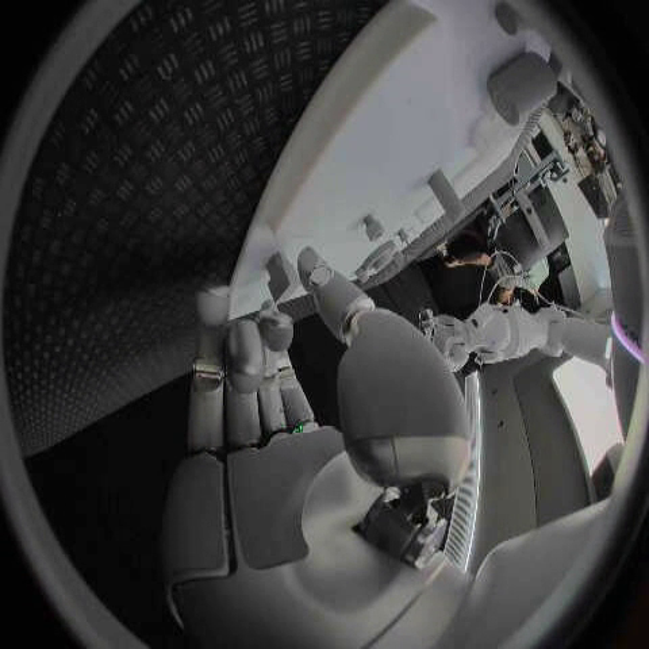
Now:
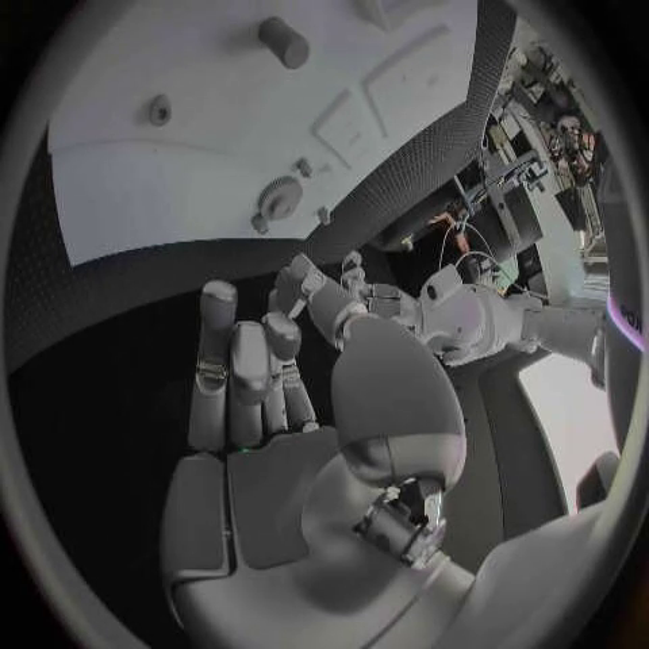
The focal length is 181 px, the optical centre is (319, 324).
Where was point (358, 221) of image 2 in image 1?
[413, 250]
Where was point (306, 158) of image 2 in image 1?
[403, 227]
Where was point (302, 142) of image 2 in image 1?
[407, 220]
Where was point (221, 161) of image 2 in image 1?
[361, 240]
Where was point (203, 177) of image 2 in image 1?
[346, 251]
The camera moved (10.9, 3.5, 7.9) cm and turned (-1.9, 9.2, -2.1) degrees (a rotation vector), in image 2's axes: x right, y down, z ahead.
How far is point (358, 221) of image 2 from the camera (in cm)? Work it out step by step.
Same point in image 1: (413, 250)
Lens distortion: too large to triangulate
Depth by eye ≈ 46.7 cm
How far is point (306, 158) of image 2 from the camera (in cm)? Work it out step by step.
Same point in image 1: (403, 227)
Lens distortion: too large to triangulate
Depth by eye ≈ 18.2 cm
